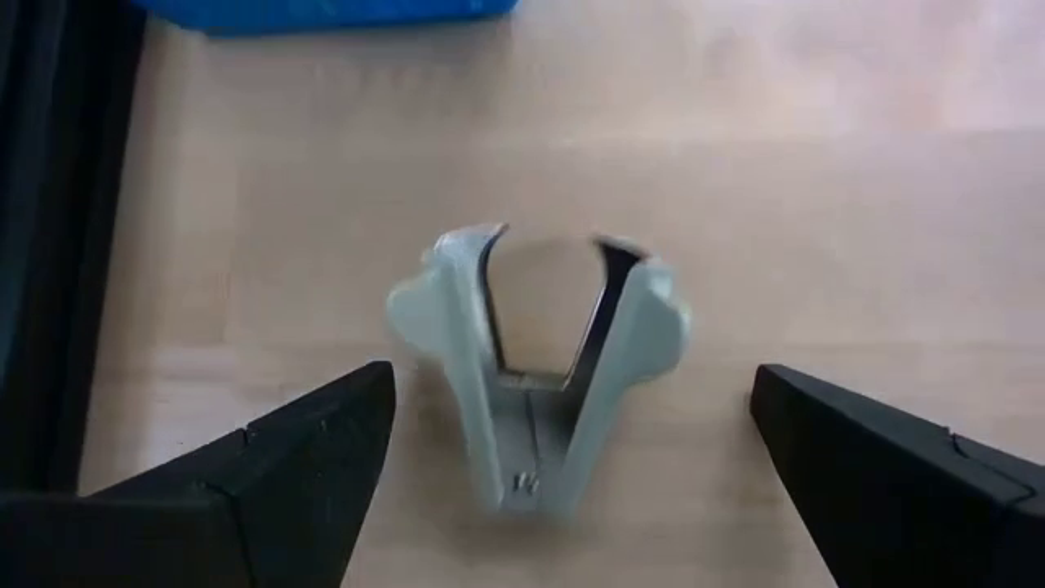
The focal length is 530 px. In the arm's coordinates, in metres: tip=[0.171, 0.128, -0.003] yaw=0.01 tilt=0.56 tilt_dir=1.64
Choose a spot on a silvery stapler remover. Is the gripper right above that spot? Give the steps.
Silvery stapler remover: at (533, 428)
Spot straight below the gripper: (574, 390)
Gap right in the image ≈ -0.008 m
Gap up in the image ≈ -0.007 m
Image right, in the arm's axes = (cos(yaw), sin(yaw)) = (cos(0.01), sin(0.01)) = (1.000, 0.010)
Image up, in the arm's axes = (-sin(yaw), cos(yaw)) = (-0.010, 1.000)
Move = gap right * image right + gap up * image up = -0.008 * (1.000, 0.010) + (-0.007) * (-0.010, 1.000) = (-0.008, -0.007) m
New position = tip + move = (0.171, 0.128) + (-0.008, -0.007) = (0.163, 0.121) m
Length of the move = sqrt((-0.008)^2 + (-0.007)^2) = 0.011 m
Lined up (within 0.02 m)? 0.011 < 0.02, so yes
